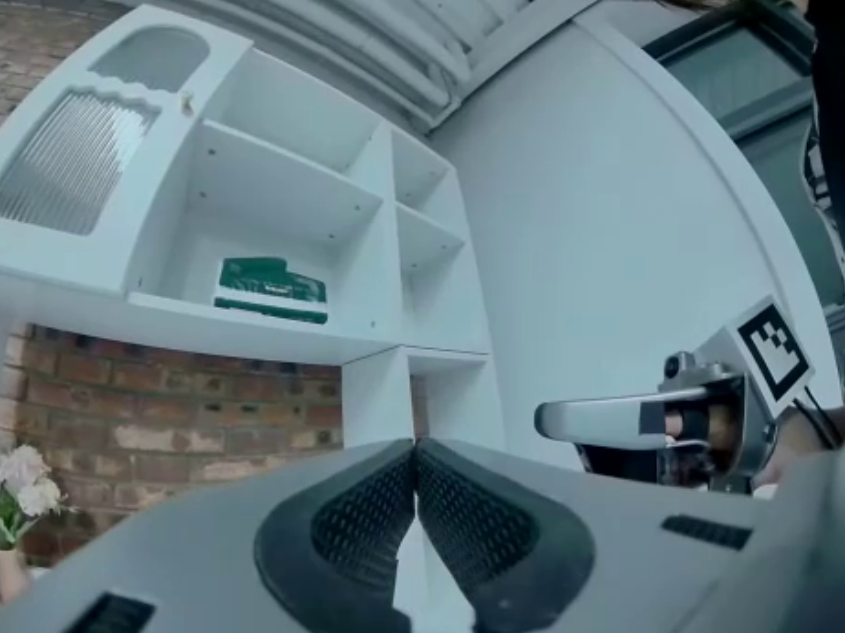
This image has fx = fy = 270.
> Longest visible extent of the pack at column 269, row 289?
about 6.0 inches
> Please report the distance between the lens and the pack at column 269, row 289.
about 14.2 inches
